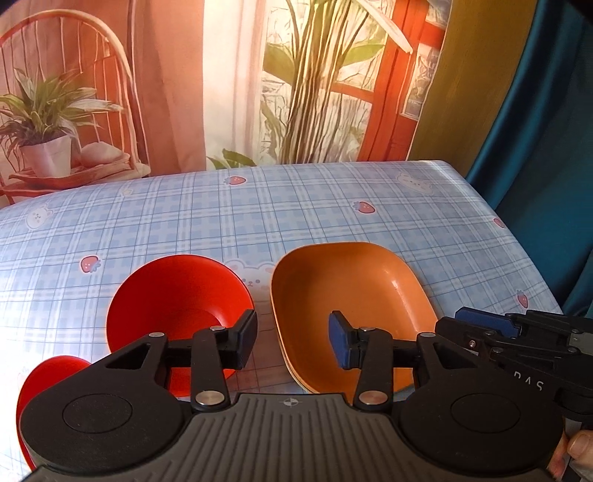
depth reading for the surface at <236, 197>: 36 cm
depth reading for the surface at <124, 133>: 39 cm
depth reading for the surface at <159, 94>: 36 cm
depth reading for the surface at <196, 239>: 30 cm
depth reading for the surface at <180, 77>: 35 cm
